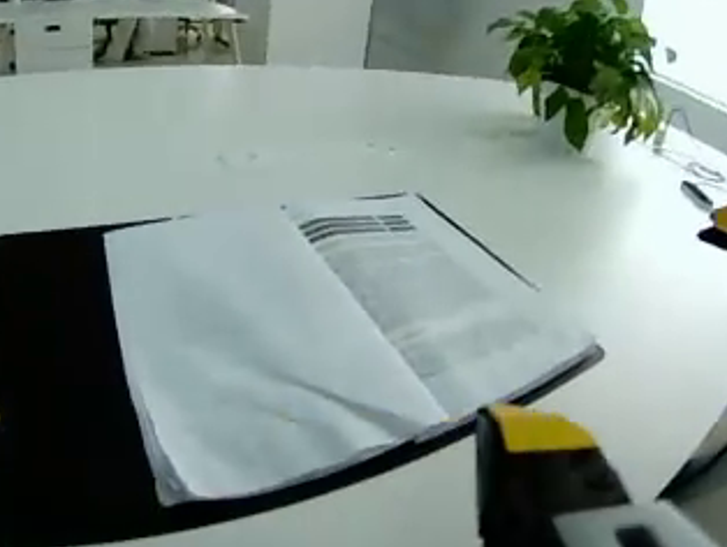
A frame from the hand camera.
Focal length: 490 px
1. In terms of distance from the camera, does the point at <52, 110> exceed the point at <114, 172>?
(A) No
(B) Yes
(B) Yes
2. Estimate, in the real 3D scene, the distance from the point at <114, 172> to the point at <167, 40>.
(A) 480.7 centimetres
(B) 802.0 centimetres
(A) 480.7 centimetres
3. Next: the point at <167, 40> or the point at <285, 531>, which is closer to the camera?
(A) the point at <167, 40>
(B) the point at <285, 531>
(B) the point at <285, 531>
4. Could you figure out which of the point at <522, 434> and the point at <79, 270> is farther away?
(A) the point at <522, 434>
(B) the point at <79, 270>
(B) the point at <79, 270>
